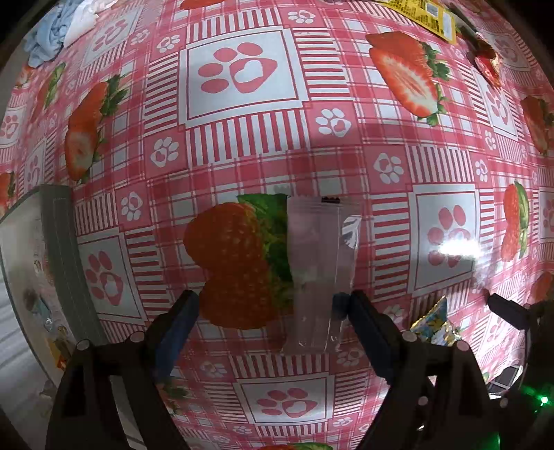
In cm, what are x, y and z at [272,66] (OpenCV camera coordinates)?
(0.0, -9.8, 9.4)

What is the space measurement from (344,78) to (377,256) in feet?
0.353

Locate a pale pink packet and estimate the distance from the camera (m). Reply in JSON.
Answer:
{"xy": [320, 273], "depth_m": 0.102}

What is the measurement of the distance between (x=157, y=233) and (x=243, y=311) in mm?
68

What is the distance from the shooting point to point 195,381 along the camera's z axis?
0.134 metres

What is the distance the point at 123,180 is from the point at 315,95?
127 mm

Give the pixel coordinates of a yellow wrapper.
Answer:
(424, 10)

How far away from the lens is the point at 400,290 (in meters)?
0.116

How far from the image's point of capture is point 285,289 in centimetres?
11.1

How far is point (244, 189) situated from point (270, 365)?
115 millimetres

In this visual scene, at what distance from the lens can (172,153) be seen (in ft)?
0.346

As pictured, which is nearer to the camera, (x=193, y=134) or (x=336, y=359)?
(x=193, y=134)

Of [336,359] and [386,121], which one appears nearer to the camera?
[386,121]

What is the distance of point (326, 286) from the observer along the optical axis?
0.337 ft

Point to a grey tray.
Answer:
(55, 262)

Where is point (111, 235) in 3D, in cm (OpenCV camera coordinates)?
(-11.0, -0.1, 11.5)

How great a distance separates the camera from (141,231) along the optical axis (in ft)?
0.373

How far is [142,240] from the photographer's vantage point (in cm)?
11.5

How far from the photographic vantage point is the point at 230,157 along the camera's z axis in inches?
4.15

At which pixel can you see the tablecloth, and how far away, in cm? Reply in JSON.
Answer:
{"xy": [242, 145], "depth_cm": 10.4}
